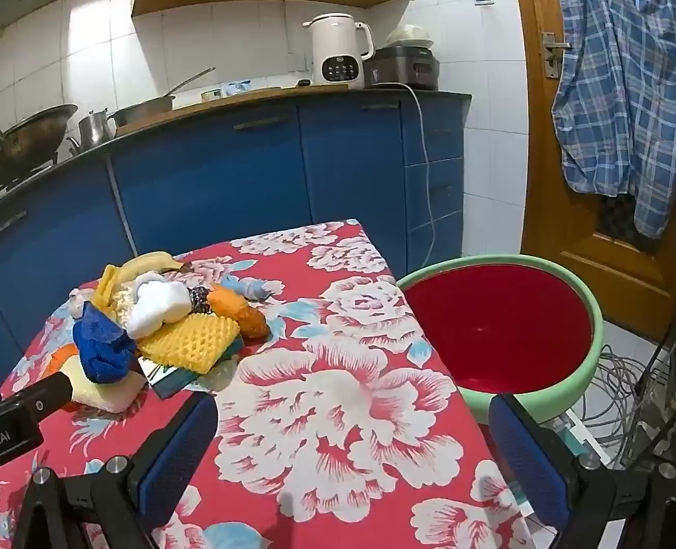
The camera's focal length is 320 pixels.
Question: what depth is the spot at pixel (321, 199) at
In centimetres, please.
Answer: The depth is 87.8 centimetres.

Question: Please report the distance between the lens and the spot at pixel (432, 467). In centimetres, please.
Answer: Somewhere near 15.1 centimetres.

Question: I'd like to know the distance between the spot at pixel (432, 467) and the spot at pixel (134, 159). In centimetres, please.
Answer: approx 71.6 centimetres

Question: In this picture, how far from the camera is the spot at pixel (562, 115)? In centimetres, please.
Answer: I'd say 78.2 centimetres.

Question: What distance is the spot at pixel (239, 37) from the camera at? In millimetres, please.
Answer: About 983 millimetres.

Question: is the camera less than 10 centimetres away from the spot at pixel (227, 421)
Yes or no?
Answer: no

